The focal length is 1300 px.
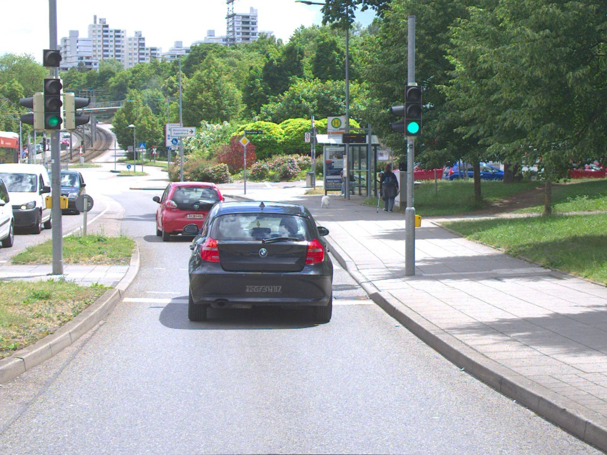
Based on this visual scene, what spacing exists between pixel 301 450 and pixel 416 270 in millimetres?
14391

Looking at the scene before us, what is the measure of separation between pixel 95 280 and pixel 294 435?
12.1 m

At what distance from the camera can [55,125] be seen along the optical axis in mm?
20787

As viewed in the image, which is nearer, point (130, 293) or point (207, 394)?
point (207, 394)

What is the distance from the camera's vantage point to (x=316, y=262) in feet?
47.7

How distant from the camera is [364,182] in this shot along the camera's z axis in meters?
58.8

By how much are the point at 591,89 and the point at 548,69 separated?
0.81 m

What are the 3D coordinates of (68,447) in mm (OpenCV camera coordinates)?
(-1461, 1362, 8072)

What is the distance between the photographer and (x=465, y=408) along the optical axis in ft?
31.7

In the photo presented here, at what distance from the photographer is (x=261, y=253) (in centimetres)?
1442

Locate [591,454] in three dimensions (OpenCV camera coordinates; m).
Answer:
(1.77, 1.39, 8.00)

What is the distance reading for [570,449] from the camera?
8.19m

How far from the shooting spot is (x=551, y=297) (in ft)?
56.5

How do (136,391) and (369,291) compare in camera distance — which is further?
(369,291)

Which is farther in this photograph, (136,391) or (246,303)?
(246,303)

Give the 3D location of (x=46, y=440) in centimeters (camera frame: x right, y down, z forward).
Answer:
(-163, 135, 826)

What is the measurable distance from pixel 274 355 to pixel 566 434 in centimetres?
457

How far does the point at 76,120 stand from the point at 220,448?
45.0 feet

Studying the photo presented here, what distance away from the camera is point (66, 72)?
2072 centimetres

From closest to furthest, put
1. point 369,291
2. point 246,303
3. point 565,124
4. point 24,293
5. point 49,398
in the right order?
point 49,398, point 246,303, point 24,293, point 369,291, point 565,124

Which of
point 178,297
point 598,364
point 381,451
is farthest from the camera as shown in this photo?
point 178,297

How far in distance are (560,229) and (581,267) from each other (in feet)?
22.4

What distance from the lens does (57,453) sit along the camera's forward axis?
7985 millimetres
